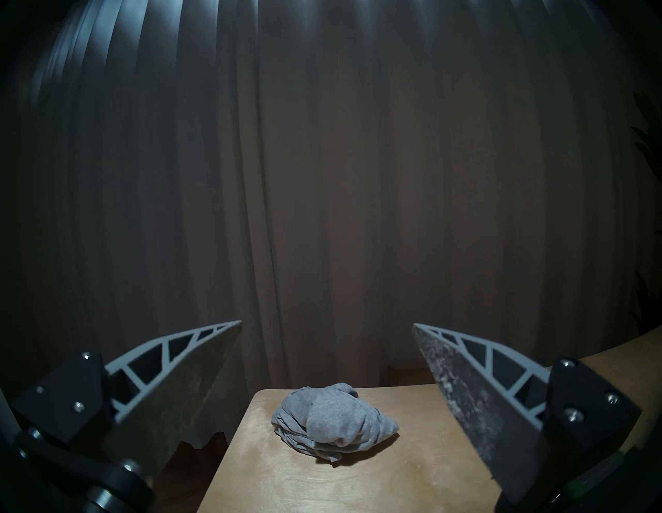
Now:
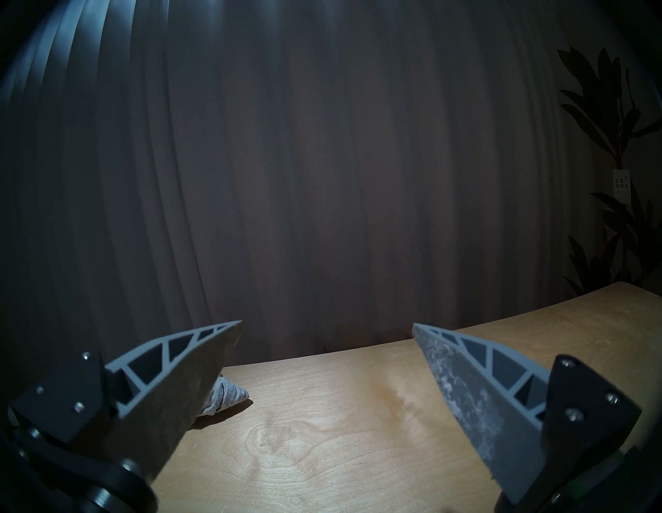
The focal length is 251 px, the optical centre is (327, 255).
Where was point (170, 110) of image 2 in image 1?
[261, 107]
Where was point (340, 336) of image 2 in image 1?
[410, 355]
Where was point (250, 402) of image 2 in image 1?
[397, 434]
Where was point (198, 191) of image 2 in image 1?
[285, 193]
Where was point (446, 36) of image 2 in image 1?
[540, 60]
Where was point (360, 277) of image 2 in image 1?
[440, 296]
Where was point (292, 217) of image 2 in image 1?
[378, 227]
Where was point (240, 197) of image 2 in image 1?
[326, 203]
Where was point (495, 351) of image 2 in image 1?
on the gripper
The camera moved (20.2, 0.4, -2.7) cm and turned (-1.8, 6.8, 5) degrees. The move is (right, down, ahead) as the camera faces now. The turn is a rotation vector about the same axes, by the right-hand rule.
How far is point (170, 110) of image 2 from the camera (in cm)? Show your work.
Match in image 1: (261, 107)
Lens distortion: too large to triangulate
Depth ≈ 85.0 cm
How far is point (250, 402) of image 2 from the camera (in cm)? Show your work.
Match in image 1: (397, 434)
Lens distortion: too large to triangulate
Depth ≈ 37.6 cm
